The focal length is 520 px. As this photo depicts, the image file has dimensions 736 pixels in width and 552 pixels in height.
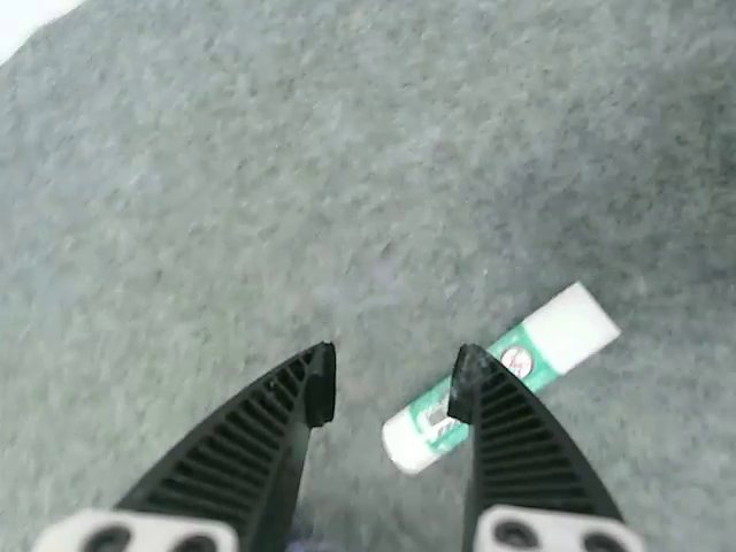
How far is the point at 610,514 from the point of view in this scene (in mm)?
79

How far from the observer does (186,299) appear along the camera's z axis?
249 mm

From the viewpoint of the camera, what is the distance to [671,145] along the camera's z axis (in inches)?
6.55

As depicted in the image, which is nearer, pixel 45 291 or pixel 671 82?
pixel 671 82

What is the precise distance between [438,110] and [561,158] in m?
0.052

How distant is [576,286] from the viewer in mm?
159

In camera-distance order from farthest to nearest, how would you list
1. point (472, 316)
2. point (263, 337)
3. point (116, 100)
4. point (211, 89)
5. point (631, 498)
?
point (116, 100) > point (211, 89) > point (263, 337) > point (472, 316) > point (631, 498)

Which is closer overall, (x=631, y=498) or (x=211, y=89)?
(x=631, y=498)

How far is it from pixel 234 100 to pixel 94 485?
0.203 metres

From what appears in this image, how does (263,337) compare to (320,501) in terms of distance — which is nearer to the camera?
(320,501)

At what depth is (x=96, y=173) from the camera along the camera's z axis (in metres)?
0.290

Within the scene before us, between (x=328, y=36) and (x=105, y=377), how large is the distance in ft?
0.658

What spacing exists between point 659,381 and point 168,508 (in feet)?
0.468

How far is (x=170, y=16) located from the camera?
0.919ft

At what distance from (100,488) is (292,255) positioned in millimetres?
155

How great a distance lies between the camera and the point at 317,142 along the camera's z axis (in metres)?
0.227

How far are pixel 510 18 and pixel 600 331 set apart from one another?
122 millimetres

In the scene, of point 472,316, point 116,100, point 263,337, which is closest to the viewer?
point 472,316

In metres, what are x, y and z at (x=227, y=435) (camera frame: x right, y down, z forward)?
(-0.028, 0.029, 0.097)

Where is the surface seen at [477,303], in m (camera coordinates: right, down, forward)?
(0.035, 0.010, 0.187)

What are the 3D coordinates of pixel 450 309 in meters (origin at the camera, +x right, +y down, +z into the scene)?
(0.026, 0.012, 0.191)

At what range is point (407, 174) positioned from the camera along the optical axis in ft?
0.676

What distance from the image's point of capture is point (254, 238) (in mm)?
236
